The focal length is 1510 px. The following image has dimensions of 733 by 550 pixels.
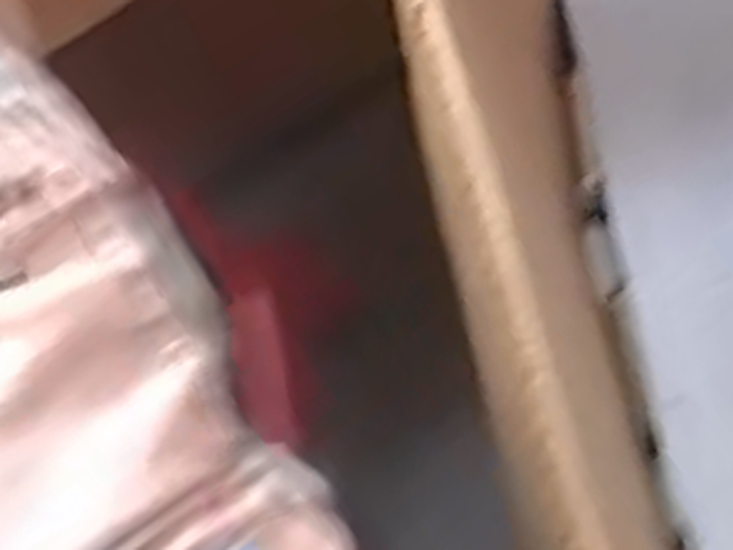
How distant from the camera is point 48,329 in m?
0.327

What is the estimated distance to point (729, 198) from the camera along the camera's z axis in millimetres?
603

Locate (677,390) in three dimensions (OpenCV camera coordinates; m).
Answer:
(0.117, 0.044, 0.566)

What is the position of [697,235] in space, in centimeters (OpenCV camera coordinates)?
(13.3, -1.5, 59.9)

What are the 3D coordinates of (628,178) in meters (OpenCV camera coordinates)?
(0.108, -0.040, 0.622)

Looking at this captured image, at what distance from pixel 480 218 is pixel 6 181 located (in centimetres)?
11.6

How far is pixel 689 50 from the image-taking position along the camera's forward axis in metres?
0.627

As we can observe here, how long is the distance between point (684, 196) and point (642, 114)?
44mm

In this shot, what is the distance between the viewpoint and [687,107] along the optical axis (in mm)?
624

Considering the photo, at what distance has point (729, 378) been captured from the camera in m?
0.567

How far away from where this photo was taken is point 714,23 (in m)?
0.624

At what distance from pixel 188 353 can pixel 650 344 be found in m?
0.274

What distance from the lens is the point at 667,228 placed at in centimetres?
60.1

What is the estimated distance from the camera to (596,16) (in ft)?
2.108

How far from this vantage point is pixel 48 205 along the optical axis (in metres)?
0.343
